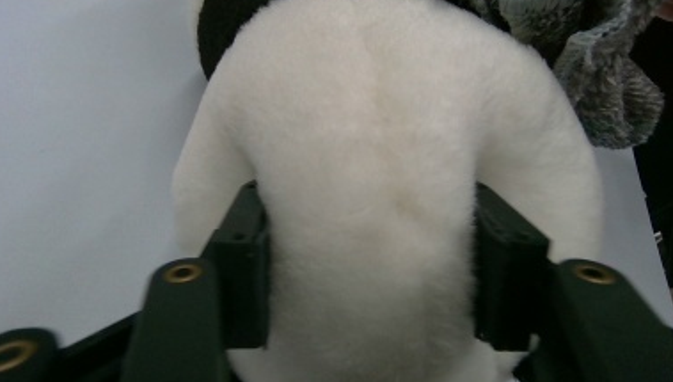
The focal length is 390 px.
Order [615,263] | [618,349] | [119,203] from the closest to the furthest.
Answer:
[618,349] < [119,203] < [615,263]

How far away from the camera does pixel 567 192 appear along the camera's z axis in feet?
0.332

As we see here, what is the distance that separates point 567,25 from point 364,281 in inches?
4.17

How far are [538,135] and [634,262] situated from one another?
8.91 inches

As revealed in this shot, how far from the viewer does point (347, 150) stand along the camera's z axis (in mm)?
84

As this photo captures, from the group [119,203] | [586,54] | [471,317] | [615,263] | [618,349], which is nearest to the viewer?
[618,349]

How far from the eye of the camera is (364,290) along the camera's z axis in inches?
3.27

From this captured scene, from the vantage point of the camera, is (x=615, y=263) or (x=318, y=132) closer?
(x=318, y=132)

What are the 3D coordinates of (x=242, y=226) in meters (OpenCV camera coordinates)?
(-0.019, 0.007, 0.077)

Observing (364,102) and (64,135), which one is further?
(64,135)

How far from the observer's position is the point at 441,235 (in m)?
0.084

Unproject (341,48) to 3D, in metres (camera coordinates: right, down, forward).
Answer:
(0.001, -0.033, 0.088)

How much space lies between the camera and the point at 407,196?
8.5 cm

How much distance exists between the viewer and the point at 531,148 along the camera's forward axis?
99mm

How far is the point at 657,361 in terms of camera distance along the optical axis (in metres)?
0.047

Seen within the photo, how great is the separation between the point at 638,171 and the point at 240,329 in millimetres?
430

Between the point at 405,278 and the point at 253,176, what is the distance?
46mm

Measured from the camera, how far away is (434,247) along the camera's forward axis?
8.3 cm

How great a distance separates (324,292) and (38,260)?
0.370 feet

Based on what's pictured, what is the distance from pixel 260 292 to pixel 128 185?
0.113 metres

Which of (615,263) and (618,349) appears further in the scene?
(615,263)

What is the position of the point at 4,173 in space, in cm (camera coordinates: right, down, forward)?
(-12.7, -0.7, 14.3)

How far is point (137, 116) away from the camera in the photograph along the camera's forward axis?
180 mm
